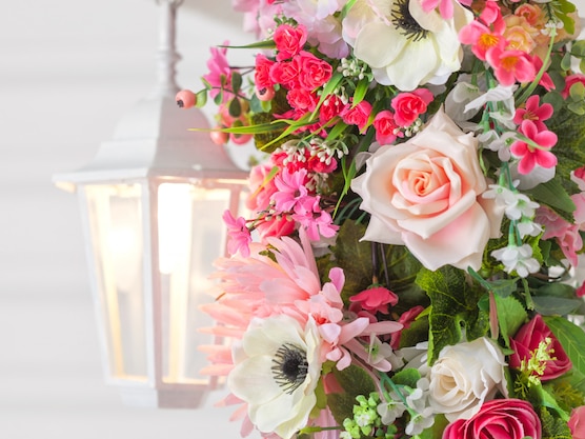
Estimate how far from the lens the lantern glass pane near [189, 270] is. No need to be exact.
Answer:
99 cm
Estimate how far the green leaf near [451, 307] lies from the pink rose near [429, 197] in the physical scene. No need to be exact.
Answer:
9 cm
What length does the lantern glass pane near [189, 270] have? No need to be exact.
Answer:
17 cm
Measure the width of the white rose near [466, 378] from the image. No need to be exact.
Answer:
6 cm
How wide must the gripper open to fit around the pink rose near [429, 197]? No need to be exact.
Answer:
9 cm
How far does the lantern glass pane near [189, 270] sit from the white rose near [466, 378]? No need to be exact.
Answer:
33 cm
